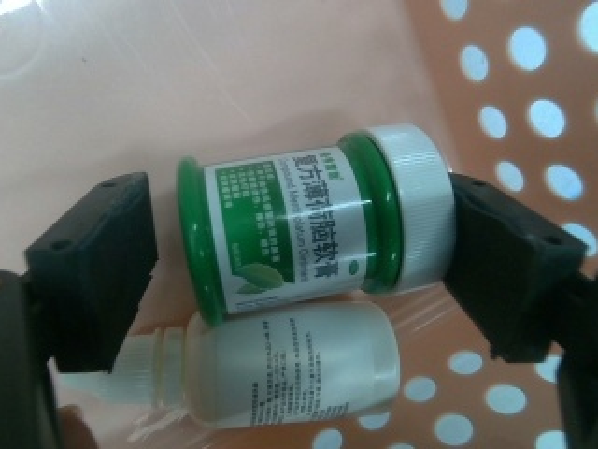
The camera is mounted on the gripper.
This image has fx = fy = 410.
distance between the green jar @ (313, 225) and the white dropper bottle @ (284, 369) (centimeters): 3.7
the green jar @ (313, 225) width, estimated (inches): 1.3
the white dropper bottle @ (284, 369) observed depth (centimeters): 9.6
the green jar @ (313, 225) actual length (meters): 0.054
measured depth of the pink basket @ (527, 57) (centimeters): 8.1
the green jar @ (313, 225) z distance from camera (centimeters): 8.1
